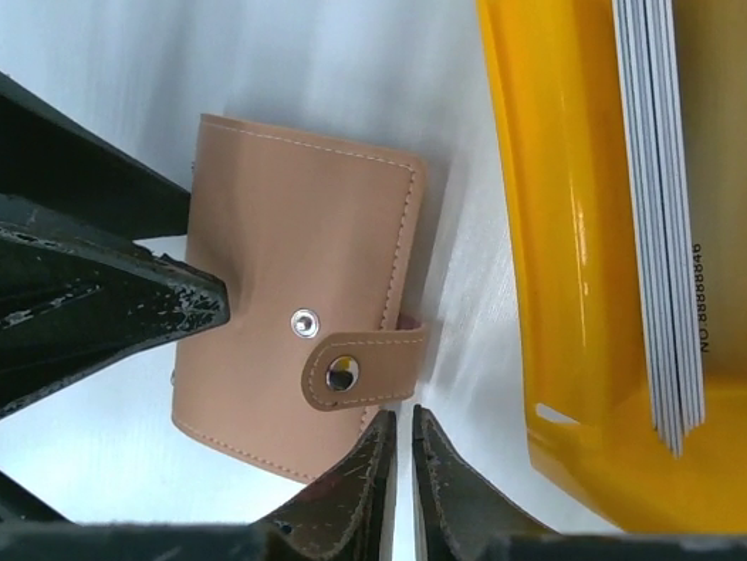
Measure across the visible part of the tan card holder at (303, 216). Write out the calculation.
True size ≈ 10.5 cm
Edges: (288, 476), (322, 137)
Size in pixels = √((322 − 288)² + (476 − 137)²) = 341 px
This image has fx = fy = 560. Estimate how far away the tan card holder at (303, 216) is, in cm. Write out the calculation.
Depth = focal length × true size ÷ size in pixels = 560 × 10.5 ÷ 341 = 17.2 cm
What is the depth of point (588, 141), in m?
0.103
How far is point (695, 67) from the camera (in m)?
0.114
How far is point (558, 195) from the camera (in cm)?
10.9
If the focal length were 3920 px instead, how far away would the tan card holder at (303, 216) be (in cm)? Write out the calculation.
Depth = focal length × true size ÷ size in pixels = 3920 × 10.5 ÷ 341 = 120.7 cm
